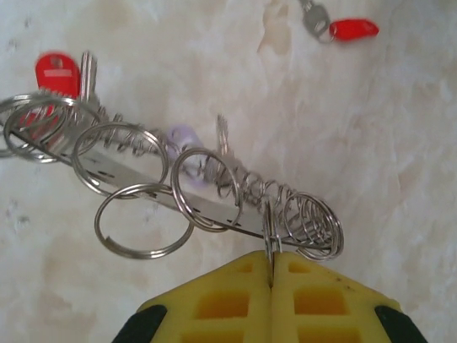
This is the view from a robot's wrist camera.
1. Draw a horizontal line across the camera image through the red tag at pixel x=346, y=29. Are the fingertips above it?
No.
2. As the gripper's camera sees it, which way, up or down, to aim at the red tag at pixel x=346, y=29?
Nudge it up.
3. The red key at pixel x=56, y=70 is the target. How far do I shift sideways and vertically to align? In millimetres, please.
Move 124 mm left and 28 mm up to align with the red key at pixel x=56, y=70.
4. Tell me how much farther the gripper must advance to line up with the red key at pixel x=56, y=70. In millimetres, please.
Roughly 122 mm.
